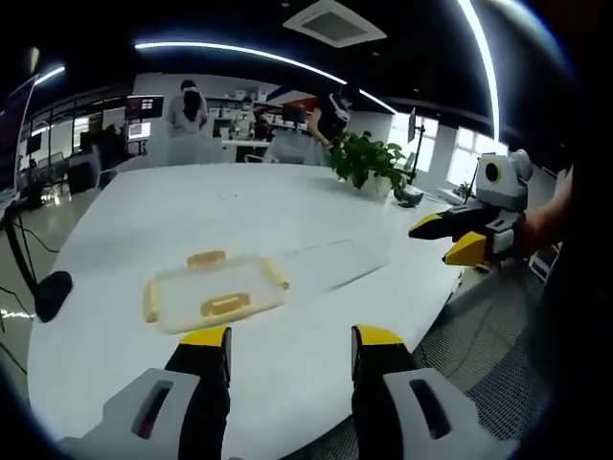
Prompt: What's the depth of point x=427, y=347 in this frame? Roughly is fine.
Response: approximately 23 centimetres

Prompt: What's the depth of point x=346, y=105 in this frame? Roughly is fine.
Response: approximately 150 centimetres

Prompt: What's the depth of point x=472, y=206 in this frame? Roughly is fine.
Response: approximately 20 centimetres

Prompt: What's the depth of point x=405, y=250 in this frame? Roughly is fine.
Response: approximately 47 centimetres

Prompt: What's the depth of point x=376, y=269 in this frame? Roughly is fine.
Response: approximately 38 centimetres

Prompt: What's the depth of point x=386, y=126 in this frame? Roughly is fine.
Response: approximately 543 centimetres

